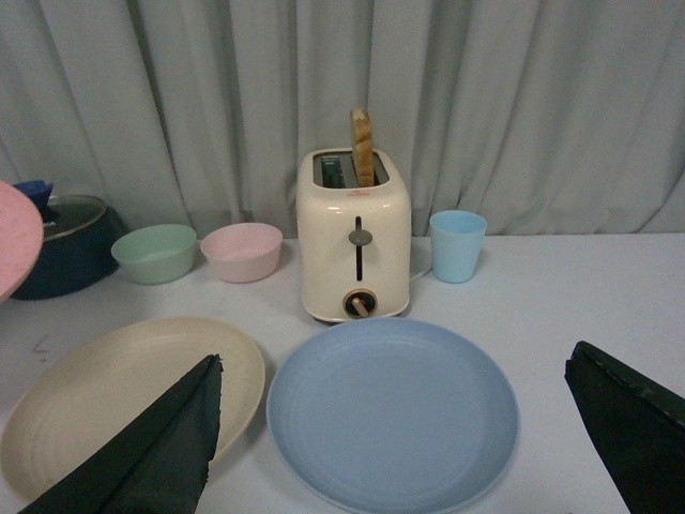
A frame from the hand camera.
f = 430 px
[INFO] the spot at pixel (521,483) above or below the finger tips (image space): Below.
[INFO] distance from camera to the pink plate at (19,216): 394 millimetres.
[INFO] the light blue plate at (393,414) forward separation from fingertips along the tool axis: 198 millimetres.
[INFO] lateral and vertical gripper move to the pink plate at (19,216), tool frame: Left by 310 millimetres and down by 91 millimetres.
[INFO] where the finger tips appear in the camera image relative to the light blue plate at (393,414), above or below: Above.
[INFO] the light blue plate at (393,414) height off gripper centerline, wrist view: Down by 254 millimetres.
